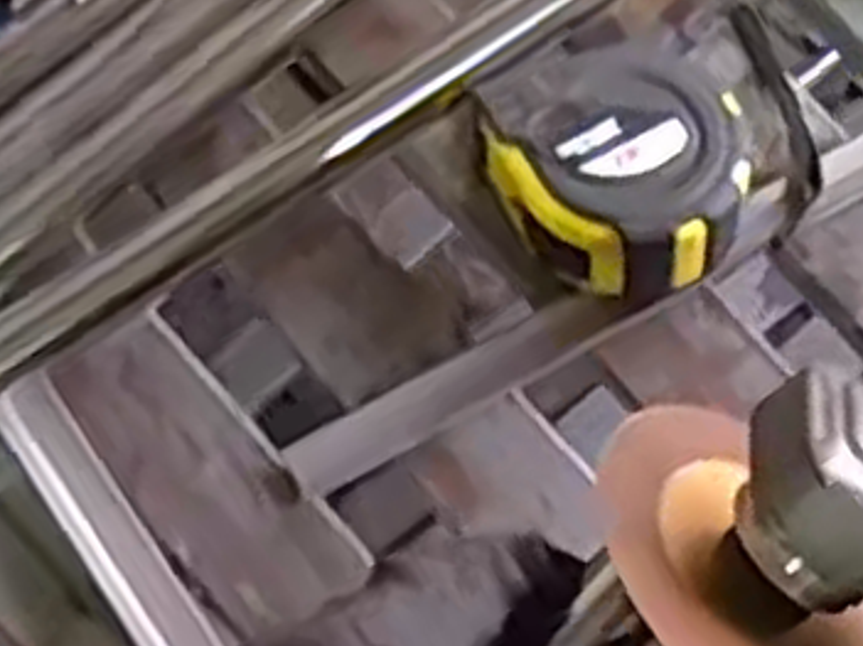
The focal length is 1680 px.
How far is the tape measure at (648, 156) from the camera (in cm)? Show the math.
Endpoints: (509, 227), (794, 86)
Actual span ≈ 11.1 cm
Span in pixels = √((794 − 509)² + (227 − 86)²) = 318 px
Distance = focal length × actual span / span in pixels = 1680 × 11.1 / 318 = 58.6 cm
